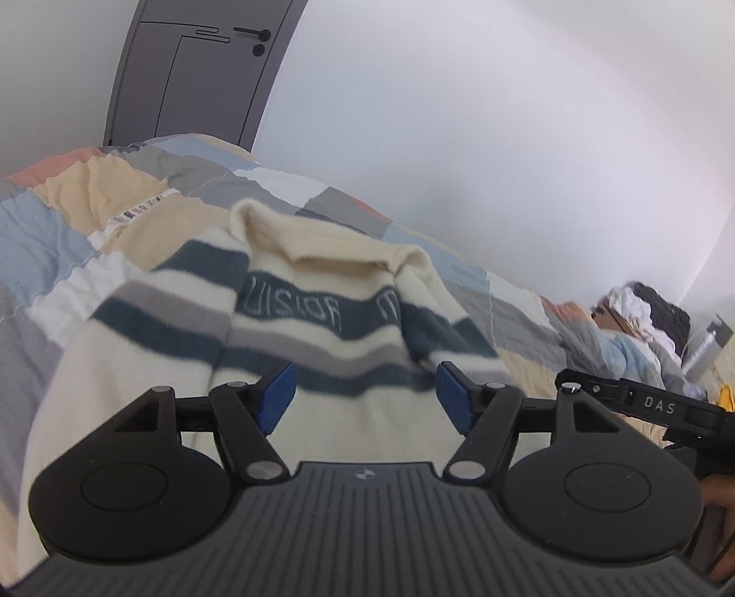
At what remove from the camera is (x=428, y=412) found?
0.344m

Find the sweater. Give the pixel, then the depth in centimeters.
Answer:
(322,322), 38.8 centimeters

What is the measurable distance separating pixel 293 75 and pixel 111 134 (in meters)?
1.047

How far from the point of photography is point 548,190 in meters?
1.076

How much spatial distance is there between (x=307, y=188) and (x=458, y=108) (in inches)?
25.38

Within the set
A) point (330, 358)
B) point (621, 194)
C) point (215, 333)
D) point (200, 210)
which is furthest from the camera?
point (621, 194)

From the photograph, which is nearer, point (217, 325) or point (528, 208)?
point (217, 325)

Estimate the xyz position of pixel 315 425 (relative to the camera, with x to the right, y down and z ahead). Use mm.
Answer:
(-43, 123, 278)

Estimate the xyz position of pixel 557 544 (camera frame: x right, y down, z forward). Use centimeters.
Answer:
(3.0, 4.1, 3.5)

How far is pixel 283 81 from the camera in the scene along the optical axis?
1.059 m

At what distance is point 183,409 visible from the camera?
8.5cm

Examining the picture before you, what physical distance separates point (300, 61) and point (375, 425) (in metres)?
1.210

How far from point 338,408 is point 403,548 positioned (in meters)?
0.277

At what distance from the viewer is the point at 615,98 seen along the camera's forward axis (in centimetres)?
85.5

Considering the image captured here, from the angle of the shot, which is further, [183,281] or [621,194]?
[621,194]

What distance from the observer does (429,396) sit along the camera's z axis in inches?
14.50

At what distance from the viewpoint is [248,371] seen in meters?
0.281

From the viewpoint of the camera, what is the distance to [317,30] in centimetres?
95.1

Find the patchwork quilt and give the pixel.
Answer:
(69, 239)
